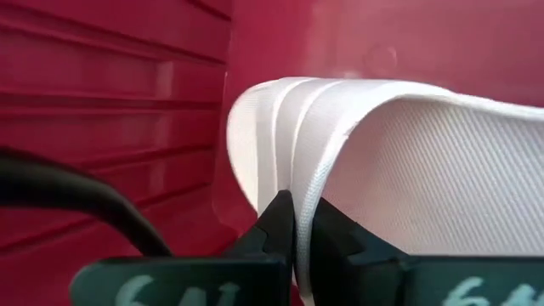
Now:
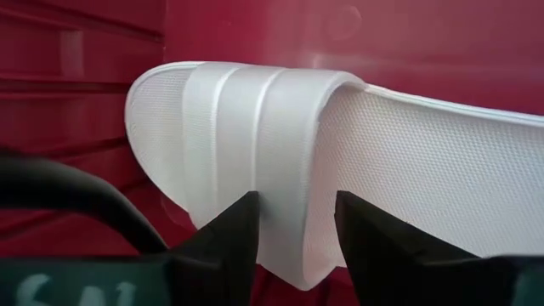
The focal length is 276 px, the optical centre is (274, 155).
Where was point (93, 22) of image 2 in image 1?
[179, 55]
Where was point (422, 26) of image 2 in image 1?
[449, 65]
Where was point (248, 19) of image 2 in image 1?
[300, 53]
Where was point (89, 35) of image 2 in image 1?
[176, 65]
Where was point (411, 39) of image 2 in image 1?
[440, 75]
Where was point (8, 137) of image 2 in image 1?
[117, 142]
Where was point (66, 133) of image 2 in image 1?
[153, 140]
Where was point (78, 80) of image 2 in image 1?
[165, 99]
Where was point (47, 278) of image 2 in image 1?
on the gripper
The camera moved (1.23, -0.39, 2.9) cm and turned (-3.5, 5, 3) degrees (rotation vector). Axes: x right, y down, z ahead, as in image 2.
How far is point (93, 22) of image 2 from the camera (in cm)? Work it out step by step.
In image 1: (179, 55)
Lens distortion: small
Without the rotation = (179, 55) rotated by (3.5, -5, -3) degrees = (142, 38)
Disparity in x = 142 - 93 = 49 px
Pixels from centre = 142 - 274 = -132 px
Depth = (focal length * move right - pixels from centre * move ahead) / disparity = (276 * 1.23 - (-132) * 2.9) / 49 = (339.48 - (-382.8)) / 49 = 722.28 / 49 = 14.7 cm
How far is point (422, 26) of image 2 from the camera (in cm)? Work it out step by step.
In image 1: (449, 65)
Lens distortion: small
Without the rotation = (449, 65) rotated by (3.5, -5, -3) degrees = (415, 43)
Disparity in y = 43 - 26 = 17 px
Pixels from centre = 43 - 155 = -112 px
Depth = (focal length * move down - pixels from centre * move ahead) / disparity = (276 * (-0.39) - (-112) * 2.9) / 17 = (-107.64 - (-324.8)) / 17 = 217.16 / 17 = 12.8 cm
